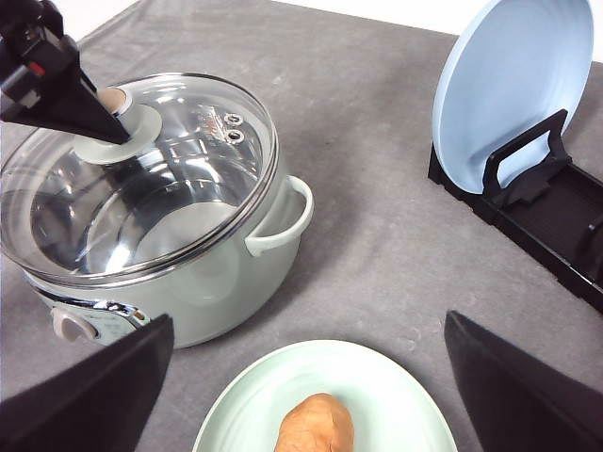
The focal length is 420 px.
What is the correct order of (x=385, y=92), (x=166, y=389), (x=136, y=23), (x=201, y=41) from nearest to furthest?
(x=166, y=389) → (x=385, y=92) → (x=201, y=41) → (x=136, y=23)

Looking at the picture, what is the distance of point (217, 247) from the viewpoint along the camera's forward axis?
12.25 inches

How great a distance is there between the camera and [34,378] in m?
0.408

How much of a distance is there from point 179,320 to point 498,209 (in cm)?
32.1

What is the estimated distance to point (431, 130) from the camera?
0.545 metres

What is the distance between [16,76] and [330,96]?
1.361 feet

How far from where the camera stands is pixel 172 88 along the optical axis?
421mm

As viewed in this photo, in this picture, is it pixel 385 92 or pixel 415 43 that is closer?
pixel 385 92

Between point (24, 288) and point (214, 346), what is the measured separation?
240mm

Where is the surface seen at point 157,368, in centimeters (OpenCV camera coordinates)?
(-4.0, 3.8, 11.2)

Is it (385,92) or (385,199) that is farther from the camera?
(385,92)

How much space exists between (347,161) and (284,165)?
0.594 feet

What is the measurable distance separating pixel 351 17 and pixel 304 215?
54.3 cm

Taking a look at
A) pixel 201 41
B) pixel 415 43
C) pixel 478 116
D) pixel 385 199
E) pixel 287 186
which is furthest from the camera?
pixel 201 41

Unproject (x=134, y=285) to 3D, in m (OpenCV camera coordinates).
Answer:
(-0.123, 0.043, 0.301)

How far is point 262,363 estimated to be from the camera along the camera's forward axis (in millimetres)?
365

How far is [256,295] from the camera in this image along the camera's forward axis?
1.232 feet

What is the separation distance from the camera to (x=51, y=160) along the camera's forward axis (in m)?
0.401

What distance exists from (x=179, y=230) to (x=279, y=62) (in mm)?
349

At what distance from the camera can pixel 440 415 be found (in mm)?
323

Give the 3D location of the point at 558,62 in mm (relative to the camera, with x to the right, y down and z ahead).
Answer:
(250, -163, 431)

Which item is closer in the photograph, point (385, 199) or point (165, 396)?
point (165, 396)

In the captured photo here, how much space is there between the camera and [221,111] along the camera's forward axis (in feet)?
1.384
